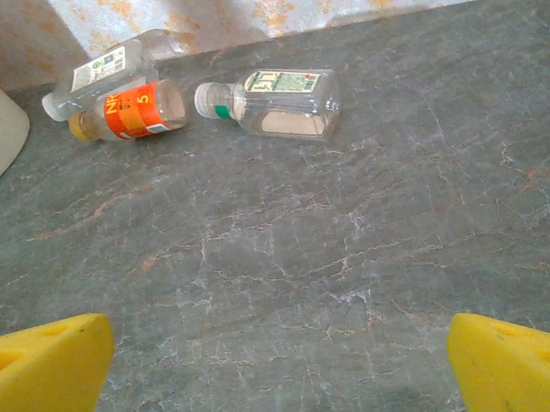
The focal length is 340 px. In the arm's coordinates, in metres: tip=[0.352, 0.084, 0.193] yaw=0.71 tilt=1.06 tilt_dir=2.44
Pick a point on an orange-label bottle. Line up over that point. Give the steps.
Orange-label bottle: pixel (131, 112)
Going straight down, the gripper lands at: (351, 385)
Error right in the picture ≈ -0.213 m
Error up in the picture ≈ 0.285 m
Picture right, in the arm's axes = (cos(yaw), sin(yaw)) = (cos(0.71), sin(0.71)) = (0.758, 0.652)
Picture up, in the arm's axes = (-sin(yaw), cos(yaw)) = (-0.652, 0.758)
Move = error right × picture right + error up × picture up = -0.213 × (0.758, 0.652) + 0.285 × (-0.652, 0.758) = (-0.347, 0.077) m
New position = tip + move = (0.352, 0.084) + (-0.347, 0.077) = (0.005, 0.161) m
Distance to move = √((-0.347)² + 0.077²) = 0.355 m
Already lined up (within 0.02 m)? 0.355 ≥ 0.02, so no
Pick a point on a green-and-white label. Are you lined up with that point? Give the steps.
Green-and-white label: pixel (262, 81)
Going straight down, the gripper lands at: (351, 385)
Error right in the picture ≈ -0.050 m
Error up in the picture ≈ 0.272 m
Picture right, in the arm's axes = (cos(yaw), sin(yaw)) = (cos(0.71), sin(0.71)) = (0.758, 0.652)
Picture up, in the arm's axes = (-sin(yaw), cos(yaw)) = (-0.652, 0.758)
Move = error right × picture right + error up × picture up = -0.050 × (0.758, 0.652) + 0.272 × (-0.652, 0.758) = (-0.215, 0.174) m
New position = tip + move = (0.352, 0.084) + (-0.215, 0.174) = (0.137, 0.258) m
Distance to move = √((-0.215)² + 0.174²) = 0.277 m
Lined up (within 0.02 m)? 0.277 ≥ 0.02, so no
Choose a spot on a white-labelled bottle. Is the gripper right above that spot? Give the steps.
White-labelled bottle: pixel (289, 102)
Going straight down, the gripper lands at: (351, 385)
Error right in the picture ≈ -0.024 m
Error up in the picture ≈ 0.239 m
Picture right, in the arm's axes = (cos(yaw), sin(yaw)) = (cos(0.71), sin(0.71)) = (0.758, 0.652)
Picture up, in the arm's axes = (-sin(yaw), cos(yaw)) = (-0.652, 0.758)
Move = error right × picture right + error up × picture up = -0.024 × (0.758, 0.652) + 0.239 × (-0.652, 0.758) = (-0.174, 0.166) m
New position = tip + move = (0.352, 0.084) + (-0.174, 0.166) = (0.178, 0.250) m
Distance to move = √((-0.174)² + 0.166²) = 0.240 m
Lined up (within 0.02 m)? 0.240 ≥ 0.02, so no
